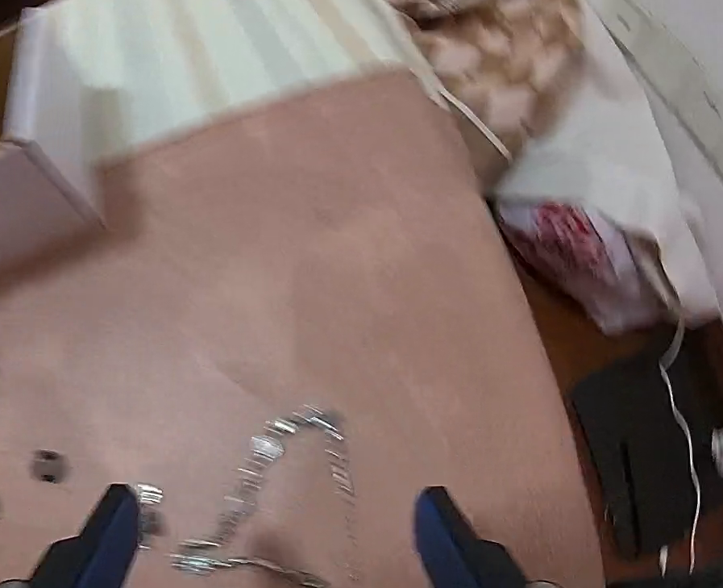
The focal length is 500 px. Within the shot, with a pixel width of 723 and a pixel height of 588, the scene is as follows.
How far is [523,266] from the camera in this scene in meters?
0.697

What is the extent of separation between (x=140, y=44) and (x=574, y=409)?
2.058ft

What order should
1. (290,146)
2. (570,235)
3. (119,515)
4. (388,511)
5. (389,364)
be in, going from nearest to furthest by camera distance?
1. (119,515)
2. (388,511)
3. (389,364)
4. (290,146)
5. (570,235)

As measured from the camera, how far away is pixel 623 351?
0.647 meters

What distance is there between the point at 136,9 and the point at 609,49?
623mm

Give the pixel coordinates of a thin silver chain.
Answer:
(272, 502)

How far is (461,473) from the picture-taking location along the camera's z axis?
17.2cm

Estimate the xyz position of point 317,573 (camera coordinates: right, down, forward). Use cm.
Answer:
(-1.3, 9.8, 15.6)

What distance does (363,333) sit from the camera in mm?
194

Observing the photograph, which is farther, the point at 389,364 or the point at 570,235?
the point at 570,235

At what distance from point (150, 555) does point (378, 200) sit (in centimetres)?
17.5

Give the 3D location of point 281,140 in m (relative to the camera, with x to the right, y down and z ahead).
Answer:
(-0.037, -0.076, 0.235)

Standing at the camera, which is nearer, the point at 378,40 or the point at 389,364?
the point at 389,364

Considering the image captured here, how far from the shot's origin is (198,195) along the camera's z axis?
22.2 cm

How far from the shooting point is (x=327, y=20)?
27.9cm

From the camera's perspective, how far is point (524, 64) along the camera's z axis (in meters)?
0.591

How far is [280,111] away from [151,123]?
0.072 meters

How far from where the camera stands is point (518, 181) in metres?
0.619
